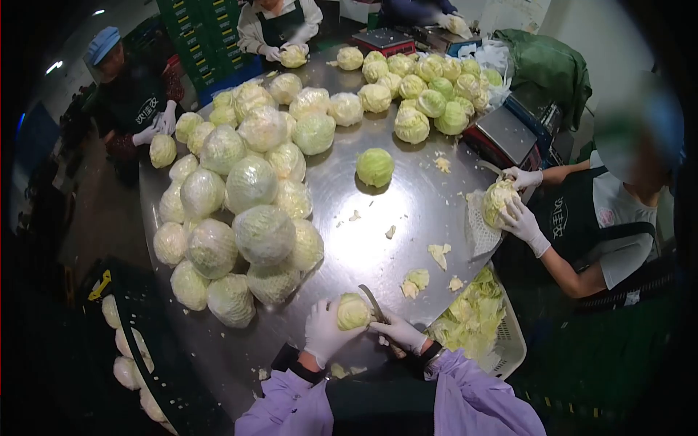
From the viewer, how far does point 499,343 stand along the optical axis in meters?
0.788

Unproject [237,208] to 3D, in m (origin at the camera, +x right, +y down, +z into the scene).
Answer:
(-0.259, -0.015, 0.461)

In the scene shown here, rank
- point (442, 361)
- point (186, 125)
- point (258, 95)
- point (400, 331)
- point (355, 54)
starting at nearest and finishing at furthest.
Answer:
point (442, 361), point (400, 331), point (258, 95), point (186, 125), point (355, 54)

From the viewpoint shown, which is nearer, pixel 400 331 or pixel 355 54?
pixel 400 331

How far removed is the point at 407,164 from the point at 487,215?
306mm

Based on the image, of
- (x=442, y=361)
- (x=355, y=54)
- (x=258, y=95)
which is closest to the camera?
(x=442, y=361)

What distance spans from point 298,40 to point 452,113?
0.842m

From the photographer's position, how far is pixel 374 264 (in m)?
0.586

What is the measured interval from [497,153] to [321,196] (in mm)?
643

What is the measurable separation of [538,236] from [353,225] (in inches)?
21.89

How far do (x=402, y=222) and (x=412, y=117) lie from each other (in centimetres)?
33.5

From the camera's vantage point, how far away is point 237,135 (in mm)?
500

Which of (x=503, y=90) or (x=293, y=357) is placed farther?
(x=503, y=90)

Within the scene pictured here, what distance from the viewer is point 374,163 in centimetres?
59.1

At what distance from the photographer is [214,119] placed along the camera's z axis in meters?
0.671

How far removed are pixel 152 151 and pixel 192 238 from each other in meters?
0.589

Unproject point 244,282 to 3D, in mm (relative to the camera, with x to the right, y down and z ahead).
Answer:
(-252, 158, 465)

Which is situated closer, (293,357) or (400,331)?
(293,357)

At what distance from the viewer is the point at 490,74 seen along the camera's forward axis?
85.6 cm

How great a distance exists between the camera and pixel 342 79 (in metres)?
0.950

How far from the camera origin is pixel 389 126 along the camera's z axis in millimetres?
783

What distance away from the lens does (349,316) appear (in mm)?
440

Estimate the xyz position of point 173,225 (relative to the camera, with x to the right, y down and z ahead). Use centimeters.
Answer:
(-52.0, 3.1, 49.9)
